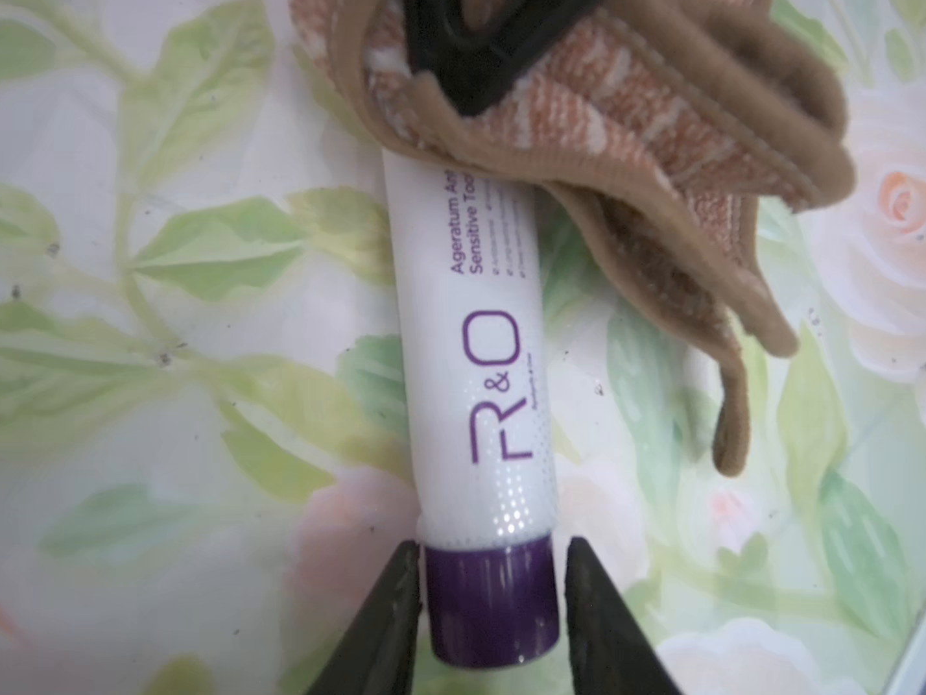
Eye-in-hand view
vertical end effector jog to the brown cloth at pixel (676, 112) in wrist frame: up by 3.3 inches
fingertip-to-brown cloth lateral offset: right by 1.2 inches
fingertip-to-tube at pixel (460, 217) distance: 2.9 inches
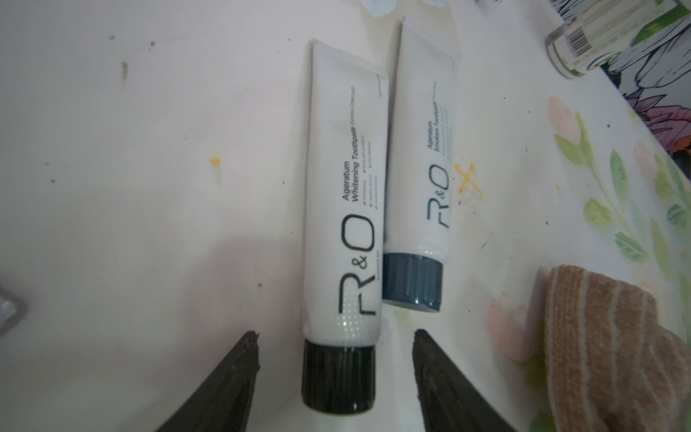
vertical end effector jog to the brown striped cloth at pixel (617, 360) in wrist frame: down by 1.2 inches
fingertip-to-brown striped cloth lateral offset: right by 5.5 inches
fingertip-to-tube at pixel (349, 111) distance: 3.9 inches
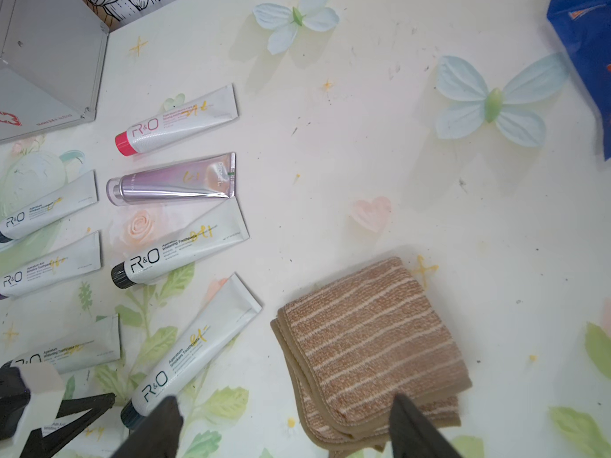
vertical end effector jog to the toothpaste tube at pixel (210, 110) in wrist frame: up by 1.9 inches
fingertip-to-red cap at pixel (121, 142) lateral offset: left by 8.6 inches
fingertip-to-brown striped cloth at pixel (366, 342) distance: 6.8 inches
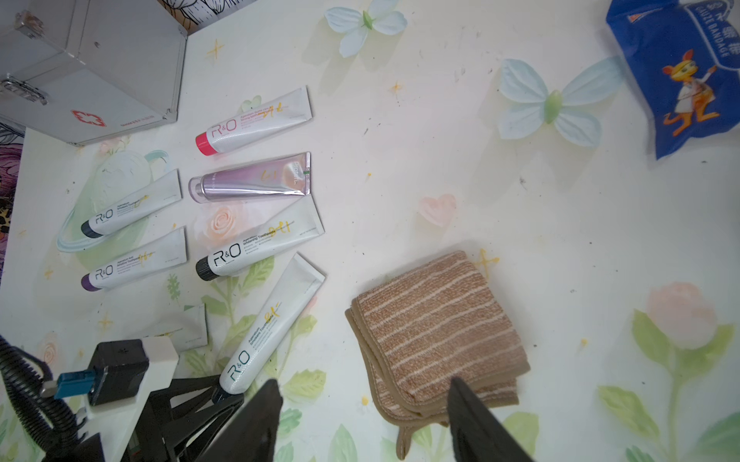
vertical end effector jog to the toothpaste tube at pixel (283, 112) in wrist frame: up by 2.8 inches
fingertip-to-brown striped cloth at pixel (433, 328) lateral offset: right by 2.4 inches
fingertip-to-red cap at pixel (201, 140) distance: 15.4 inches
